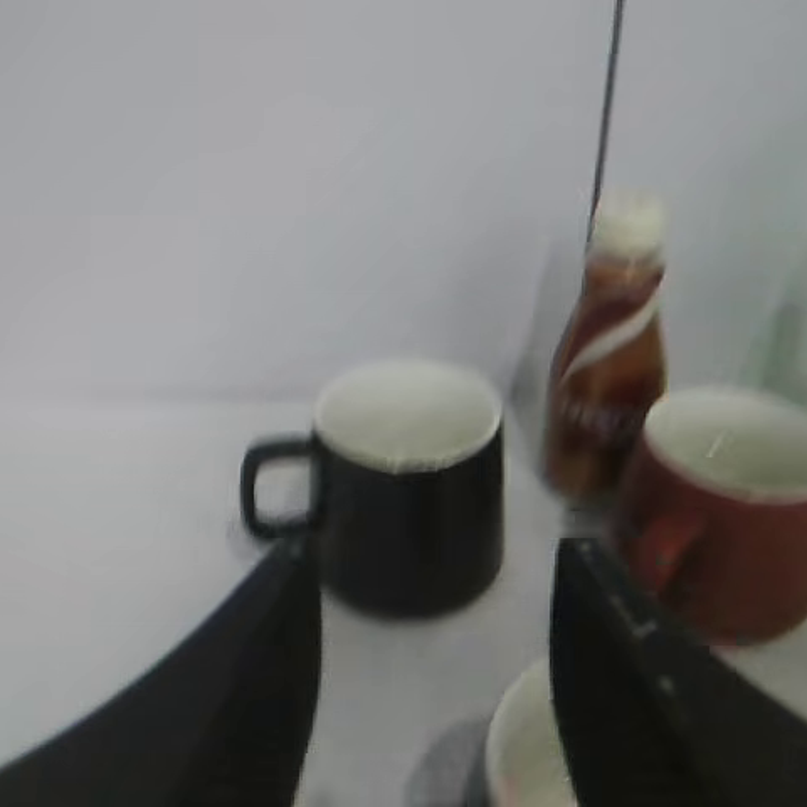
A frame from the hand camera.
1. If you slide a card upward over the picture from the bottom, which of the maroon mug or the bottle at (606,379) disappears sooner?
the maroon mug
2. From the camera's view, which of the two is not the rightmost: the maroon mug or the bottle at (606,379)?
the bottle
3. If a loop walks image rows from top to bottom, which of the bottle at (606,379) or the handle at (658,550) does it hit first?
the bottle
4. If the arm on the image's right takes whichever of the two is further right, which does it take, the maroon mug or the bottle at (606,379)?
the maroon mug
